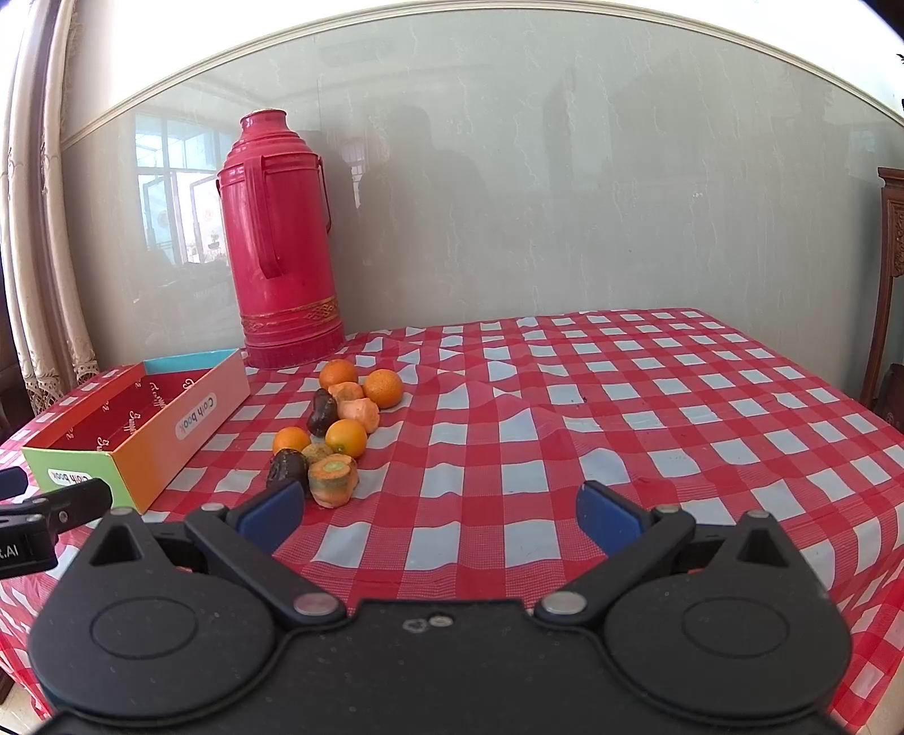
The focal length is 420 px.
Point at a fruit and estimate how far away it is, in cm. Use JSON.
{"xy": [334, 430], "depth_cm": 31.0}
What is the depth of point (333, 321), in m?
0.573
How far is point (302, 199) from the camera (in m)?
0.490
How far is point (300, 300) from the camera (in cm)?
52.5
